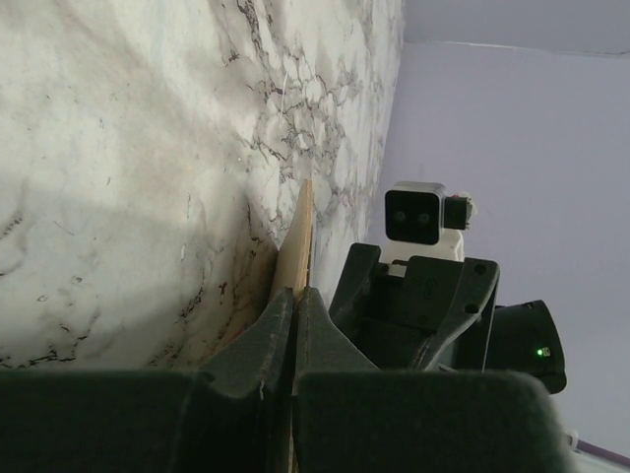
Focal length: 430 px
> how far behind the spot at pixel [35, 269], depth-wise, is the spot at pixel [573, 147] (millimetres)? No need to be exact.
Estimated 664 millimetres.
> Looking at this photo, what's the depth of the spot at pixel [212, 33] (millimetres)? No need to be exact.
Around 127 millimetres.
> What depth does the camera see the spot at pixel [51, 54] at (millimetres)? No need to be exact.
75 millimetres from the camera.
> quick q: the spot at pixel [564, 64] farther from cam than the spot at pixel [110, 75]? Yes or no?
yes
